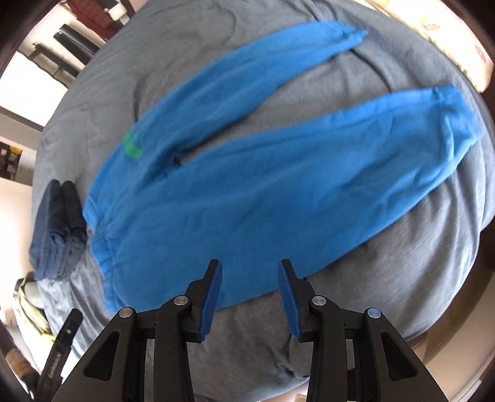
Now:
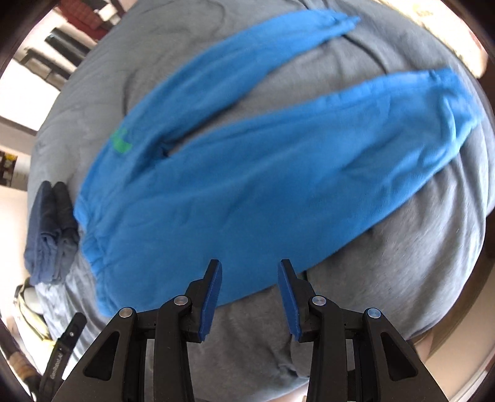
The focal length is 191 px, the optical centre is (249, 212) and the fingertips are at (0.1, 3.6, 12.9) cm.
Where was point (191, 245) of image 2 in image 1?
[200, 250]
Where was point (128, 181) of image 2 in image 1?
[140, 187]
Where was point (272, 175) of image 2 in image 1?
[279, 189]
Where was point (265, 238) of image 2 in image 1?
[270, 247]
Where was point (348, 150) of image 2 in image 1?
[350, 168]
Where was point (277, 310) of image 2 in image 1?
[277, 312]
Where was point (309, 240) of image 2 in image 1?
[310, 250]
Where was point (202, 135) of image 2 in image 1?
[214, 146]
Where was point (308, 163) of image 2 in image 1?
[312, 180]
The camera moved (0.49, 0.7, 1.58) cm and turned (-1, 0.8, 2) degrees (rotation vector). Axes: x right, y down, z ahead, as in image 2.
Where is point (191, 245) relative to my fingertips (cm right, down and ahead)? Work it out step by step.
In image 1: (200, 250)
Lens distortion: small
With the camera's turn undone = (200, 250) rotated by (1, -0.8, -2) degrees = (199, 248)
Shift in x = 199 - 191 = 8 px, too small to triangulate
Estimated depth ≈ 18.4 cm
Right of the camera ≈ -5.9 cm
Down from the camera ≈ 3.3 cm
Offset = (right, down, depth) - fingertips = (-5.9, 3.3, 18.4) - (0.1, 3.6, 12.9) = (-6.0, -0.3, 5.5) cm
Between the fingers? no
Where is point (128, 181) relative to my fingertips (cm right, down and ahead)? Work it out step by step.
In image 1: (140, 187)
Lens distortion: too large to triangulate
Estimated depth ≈ 21.0 cm
Right of the camera ≈ -15.7 cm
Down from the camera ≈ -4.0 cm
Offset = (right, down, depth) - fingertips = (-15.7, -4.0, 21.0) - (0.1, 3.6, 12.9) = (-15.8, -7.6, 8.1) cm
Between the fingers? no
